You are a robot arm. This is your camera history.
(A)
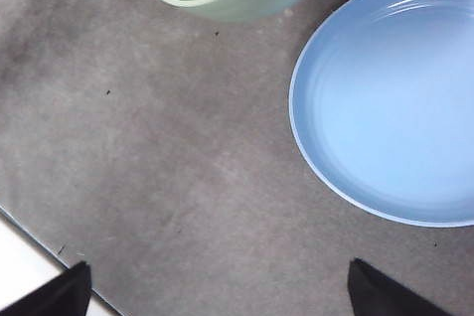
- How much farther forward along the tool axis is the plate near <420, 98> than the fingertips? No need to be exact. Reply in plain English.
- The fingertips would draw level with the plate near <420, 98> after a forward move of 235 mm.
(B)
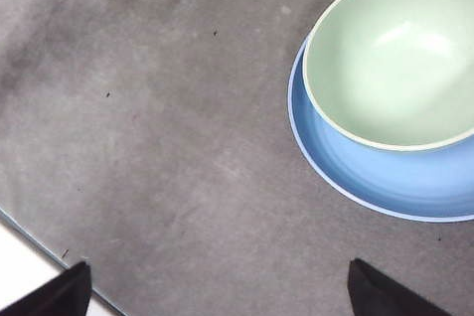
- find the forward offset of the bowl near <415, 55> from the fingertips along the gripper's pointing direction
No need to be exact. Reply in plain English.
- To be level with the bowl near <415, 55>, the gripper must still advance 261 mm.
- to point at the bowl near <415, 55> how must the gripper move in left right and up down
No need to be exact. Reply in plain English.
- For a straight-on approach to the bowl near <415, 55>, shift the end effector 156 mm to the right and 26 mm up.
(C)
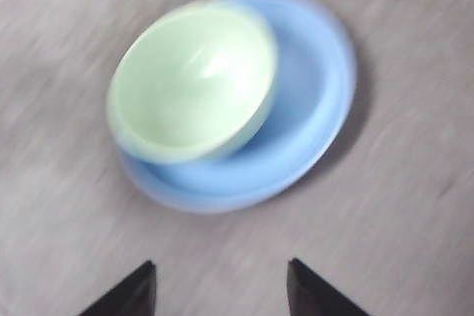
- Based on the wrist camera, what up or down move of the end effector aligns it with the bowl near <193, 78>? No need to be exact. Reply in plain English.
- Relative to where the jaws point in the wrist view, the bowl near <193, 78> is 1 mm up.
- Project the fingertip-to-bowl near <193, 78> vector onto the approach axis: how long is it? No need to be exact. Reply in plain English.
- The approach depth from the fingertips to the bowl near <193, 78> is about 299 mm.
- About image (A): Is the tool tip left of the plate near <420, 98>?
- yes
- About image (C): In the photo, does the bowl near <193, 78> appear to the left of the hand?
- yes
